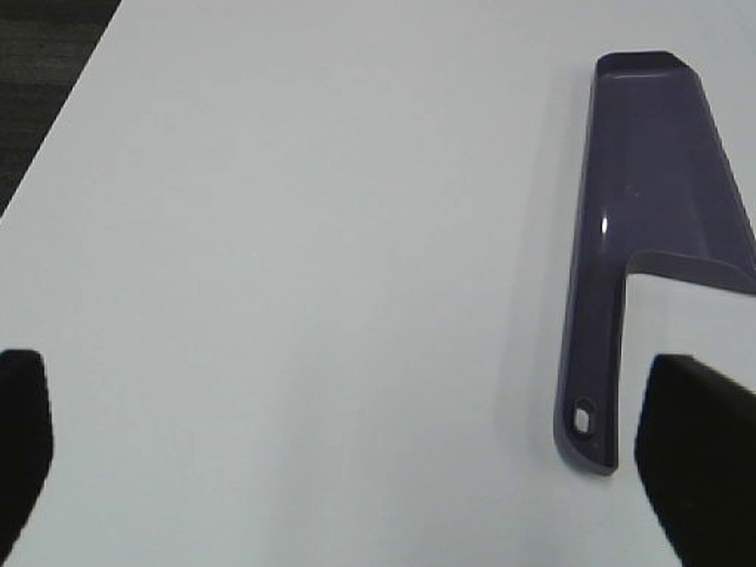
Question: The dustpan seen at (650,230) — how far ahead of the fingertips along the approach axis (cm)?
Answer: 31.7

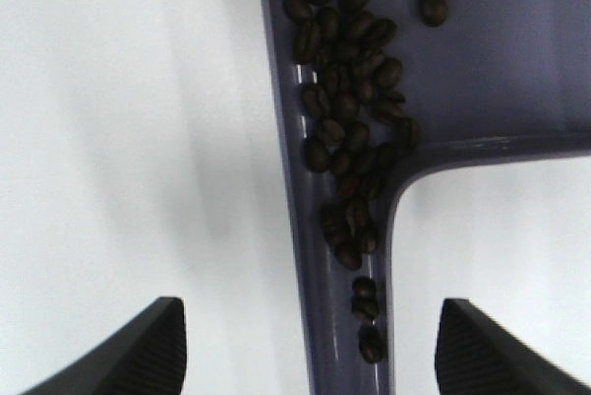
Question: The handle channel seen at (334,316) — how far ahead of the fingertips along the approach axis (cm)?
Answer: 4.9

